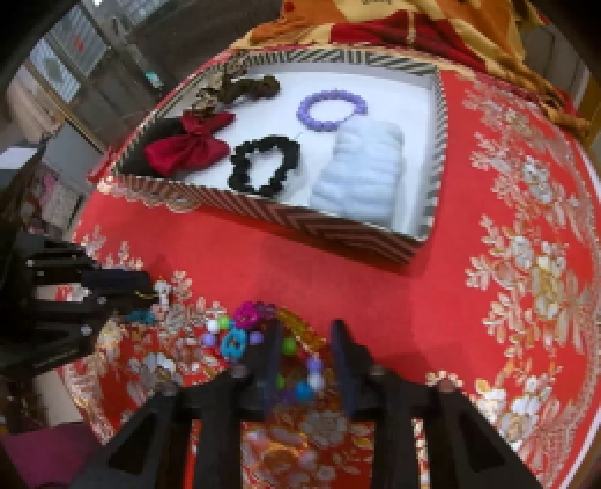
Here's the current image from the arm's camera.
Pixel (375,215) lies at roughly 10.6 cm from the camera.
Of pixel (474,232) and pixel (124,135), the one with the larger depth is pixel (124,135).
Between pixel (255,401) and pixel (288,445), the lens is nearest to pixel (255,401).
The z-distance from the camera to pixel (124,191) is 22.5 cm.
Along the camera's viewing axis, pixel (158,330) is 15.1 cm out.
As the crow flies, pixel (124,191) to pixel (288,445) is 32.7 cm.
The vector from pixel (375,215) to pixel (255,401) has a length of 9.4 cm.
